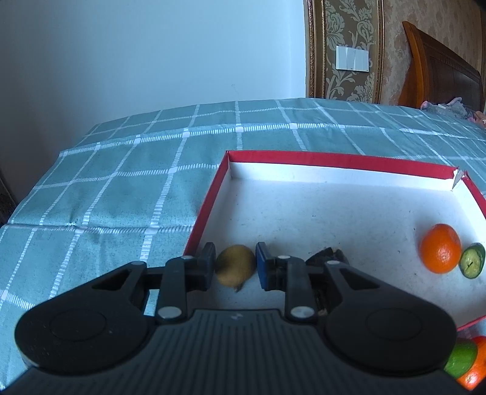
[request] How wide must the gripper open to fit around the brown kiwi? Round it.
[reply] 3 cm
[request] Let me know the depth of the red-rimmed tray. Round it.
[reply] 23 cm
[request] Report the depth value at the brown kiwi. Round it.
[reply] 14 cm
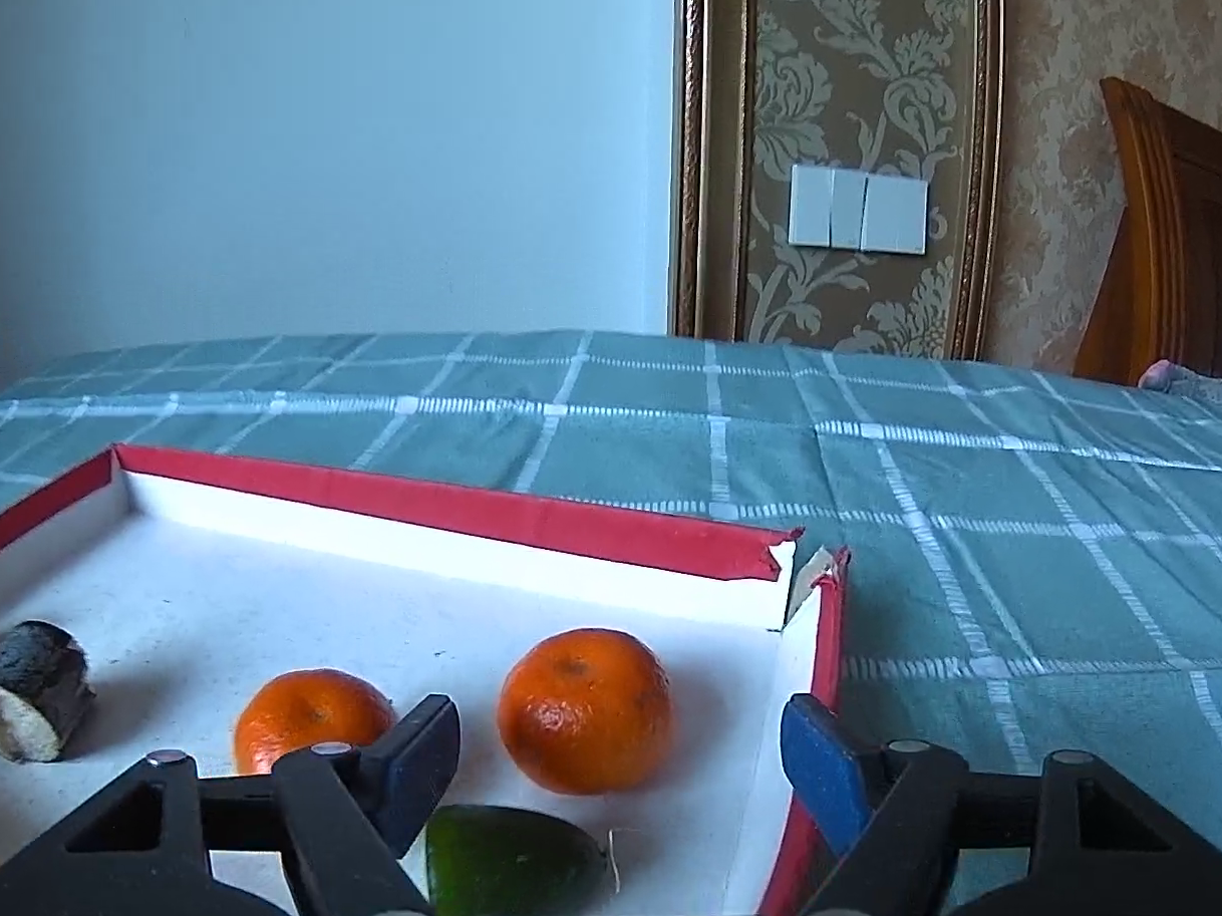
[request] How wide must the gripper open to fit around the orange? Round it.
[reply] 4 cm
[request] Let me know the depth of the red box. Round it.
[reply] 26 cm
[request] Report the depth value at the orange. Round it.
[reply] 17 cm
